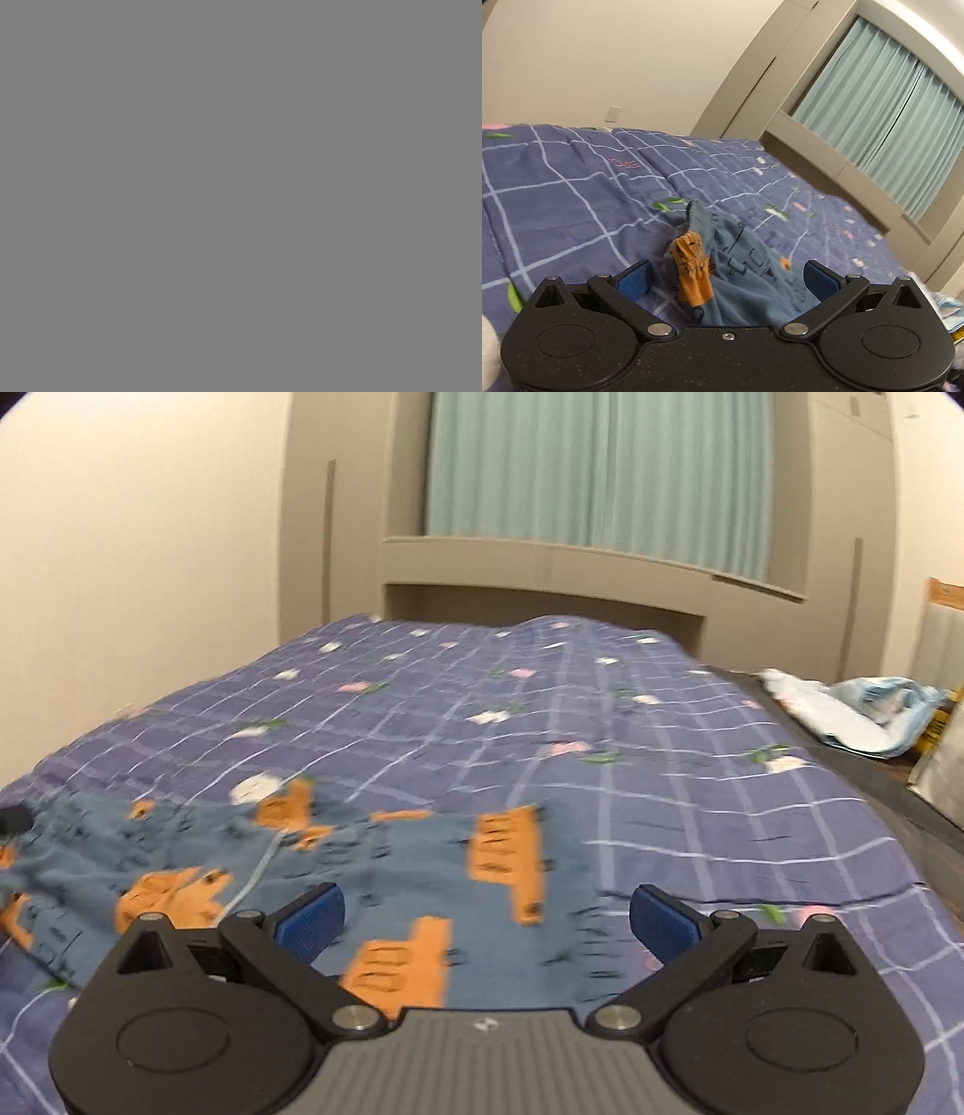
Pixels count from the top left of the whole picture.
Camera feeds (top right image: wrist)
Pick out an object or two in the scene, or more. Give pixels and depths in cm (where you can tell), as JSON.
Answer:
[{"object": "pants", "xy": [741, 272]}, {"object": "wall", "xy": [601, 53], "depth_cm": 83.2}, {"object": "bedspread", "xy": [570, 194], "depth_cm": 16.5}]

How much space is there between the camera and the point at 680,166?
0.34m

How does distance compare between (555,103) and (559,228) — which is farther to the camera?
(555,103)

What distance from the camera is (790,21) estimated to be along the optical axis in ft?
5.13

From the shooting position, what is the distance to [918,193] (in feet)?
5.79

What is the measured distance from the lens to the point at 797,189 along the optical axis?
0.86m

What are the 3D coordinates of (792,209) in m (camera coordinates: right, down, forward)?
(0.164, 0.032, 0.537)

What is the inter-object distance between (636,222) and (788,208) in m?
0.40

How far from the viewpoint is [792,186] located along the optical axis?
0.86m

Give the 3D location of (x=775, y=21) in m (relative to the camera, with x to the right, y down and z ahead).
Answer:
(0.453, -1.567, 1.604)

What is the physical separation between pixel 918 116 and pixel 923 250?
4.453 feet

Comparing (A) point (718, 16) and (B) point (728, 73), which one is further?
(B) point (728, 73)

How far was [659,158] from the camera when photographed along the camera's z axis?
1.067ft

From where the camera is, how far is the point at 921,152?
170.2cm

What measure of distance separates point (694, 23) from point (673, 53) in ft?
0.77

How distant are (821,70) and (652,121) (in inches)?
68.05

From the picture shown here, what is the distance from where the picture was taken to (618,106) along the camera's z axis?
1143mm

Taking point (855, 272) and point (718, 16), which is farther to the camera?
point (718, 16)
